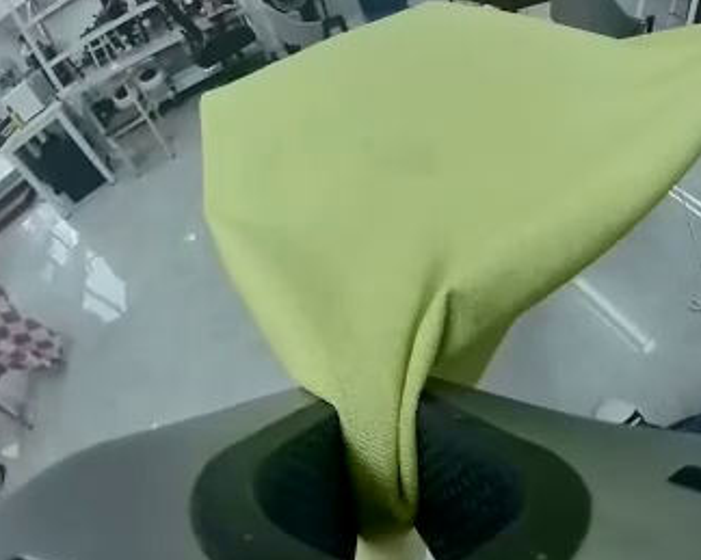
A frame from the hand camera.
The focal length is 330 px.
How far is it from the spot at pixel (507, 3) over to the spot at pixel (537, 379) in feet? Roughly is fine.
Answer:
roughly 7 feet
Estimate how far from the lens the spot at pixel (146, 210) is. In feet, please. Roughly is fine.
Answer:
roughly 8 feet
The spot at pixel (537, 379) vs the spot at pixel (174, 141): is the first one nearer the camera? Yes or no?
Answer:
yes
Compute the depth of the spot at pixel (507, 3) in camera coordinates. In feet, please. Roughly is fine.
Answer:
roughly 4 feet
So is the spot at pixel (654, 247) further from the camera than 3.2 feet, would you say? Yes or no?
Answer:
yes
